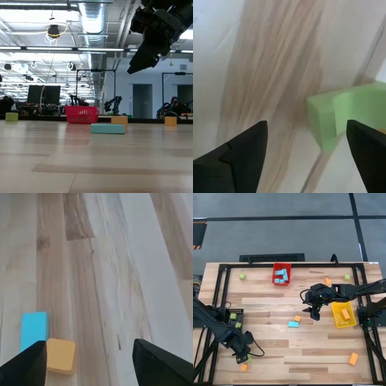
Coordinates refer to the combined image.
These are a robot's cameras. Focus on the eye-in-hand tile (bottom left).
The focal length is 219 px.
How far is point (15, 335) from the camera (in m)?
0.261
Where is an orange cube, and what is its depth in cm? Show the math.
Position in the image: (60, 357)
Edges: (60, 339), (60, 373)
Size in the image = 373 - 339 = 34 px
Physical size ≈ 3.3 cm
Distance from the camera = focal length * physical size / size in the image = 219 * 3.3 / 34 = 21.3 cm
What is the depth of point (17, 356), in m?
0.084
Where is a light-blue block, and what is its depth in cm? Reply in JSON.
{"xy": [34, 330], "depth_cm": 24.4}
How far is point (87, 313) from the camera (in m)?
0.262
